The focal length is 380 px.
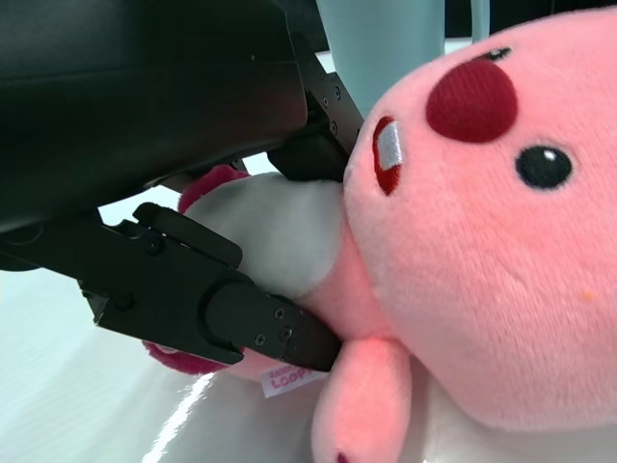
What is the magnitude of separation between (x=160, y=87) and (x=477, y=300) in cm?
7.1

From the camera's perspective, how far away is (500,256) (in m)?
0.074

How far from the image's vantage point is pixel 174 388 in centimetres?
15.7

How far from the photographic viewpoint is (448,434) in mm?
119

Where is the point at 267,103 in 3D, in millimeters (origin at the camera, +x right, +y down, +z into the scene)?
(-10, -28, 83)

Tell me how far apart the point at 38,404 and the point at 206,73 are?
0.591ft

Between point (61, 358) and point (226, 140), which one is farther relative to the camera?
point (61, 358)

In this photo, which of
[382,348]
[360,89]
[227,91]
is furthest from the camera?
[360,89]

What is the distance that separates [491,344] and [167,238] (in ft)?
0.237

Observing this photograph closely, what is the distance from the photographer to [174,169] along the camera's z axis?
2.81 inches

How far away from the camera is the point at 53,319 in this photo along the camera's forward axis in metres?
0.210

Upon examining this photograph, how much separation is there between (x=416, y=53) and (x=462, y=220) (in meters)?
0.217

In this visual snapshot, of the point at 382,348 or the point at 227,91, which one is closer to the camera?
the point at 227,91

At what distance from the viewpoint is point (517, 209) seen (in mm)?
75

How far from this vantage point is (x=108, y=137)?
0.199 feet

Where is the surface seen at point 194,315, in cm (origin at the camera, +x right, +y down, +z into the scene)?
(-2.7, 1.9, 8.8)

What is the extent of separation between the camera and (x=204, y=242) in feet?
0.305

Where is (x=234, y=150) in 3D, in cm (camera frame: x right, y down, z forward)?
(-1.6, -1.7, 8.0)

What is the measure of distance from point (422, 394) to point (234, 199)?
0.091 meters

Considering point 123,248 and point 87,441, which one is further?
point 87,441

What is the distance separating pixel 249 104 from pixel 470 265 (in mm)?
56

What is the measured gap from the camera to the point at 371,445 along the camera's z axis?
95 millimetres

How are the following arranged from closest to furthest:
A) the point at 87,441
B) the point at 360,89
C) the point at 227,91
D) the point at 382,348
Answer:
1. the point at 227,91
2. the point at 382,348
3. the point at 87,441
4. the point at 360,89
